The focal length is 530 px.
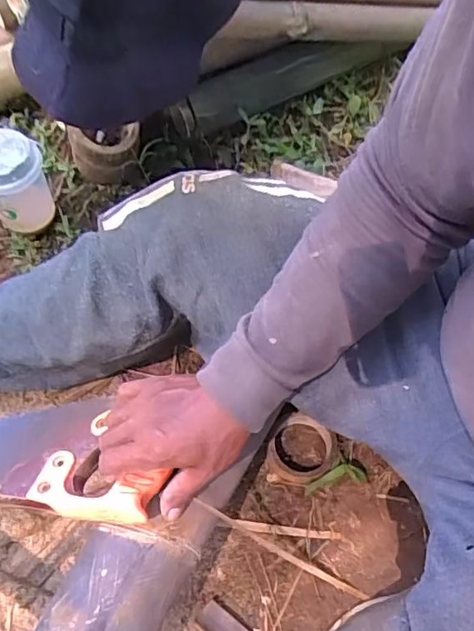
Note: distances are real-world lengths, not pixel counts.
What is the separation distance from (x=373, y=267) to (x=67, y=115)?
0.359m

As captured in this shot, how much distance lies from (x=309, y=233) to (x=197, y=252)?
122 mm

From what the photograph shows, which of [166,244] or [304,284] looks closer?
[304,284]

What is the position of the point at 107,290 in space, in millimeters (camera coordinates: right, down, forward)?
(-123, -13, 545)

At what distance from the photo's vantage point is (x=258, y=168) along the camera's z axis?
0.825 m

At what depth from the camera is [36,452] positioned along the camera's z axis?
0.479 meters

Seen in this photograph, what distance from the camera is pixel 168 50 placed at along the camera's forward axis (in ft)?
1.913

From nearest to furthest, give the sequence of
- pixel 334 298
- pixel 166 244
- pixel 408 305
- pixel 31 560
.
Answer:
1. pixel 334 298
2. pixel 408 305
3. pixel 166 244
4. pixel 31 560

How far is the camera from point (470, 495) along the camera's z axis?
354 millimetres

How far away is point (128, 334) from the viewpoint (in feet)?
1.833

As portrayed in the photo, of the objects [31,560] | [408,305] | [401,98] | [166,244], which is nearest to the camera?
[401,98]

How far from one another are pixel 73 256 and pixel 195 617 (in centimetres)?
40.5

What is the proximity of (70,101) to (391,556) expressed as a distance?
0.587 m

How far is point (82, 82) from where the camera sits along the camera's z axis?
22.29 inches

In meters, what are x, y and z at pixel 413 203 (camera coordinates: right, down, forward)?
(0.119, -0.066, 0.364)

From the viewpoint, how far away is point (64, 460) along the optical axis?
46.4 centimetres

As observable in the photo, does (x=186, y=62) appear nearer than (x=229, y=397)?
No

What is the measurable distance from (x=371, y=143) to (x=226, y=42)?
47.7cm

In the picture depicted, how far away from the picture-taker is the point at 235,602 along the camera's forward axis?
54.1 cm

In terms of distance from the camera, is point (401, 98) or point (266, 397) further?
point (266, 397)

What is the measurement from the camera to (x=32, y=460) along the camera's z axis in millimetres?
473

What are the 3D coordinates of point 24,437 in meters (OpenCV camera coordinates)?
(-0.196, 0.122, 0.496)

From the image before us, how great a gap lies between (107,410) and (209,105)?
47.6cm
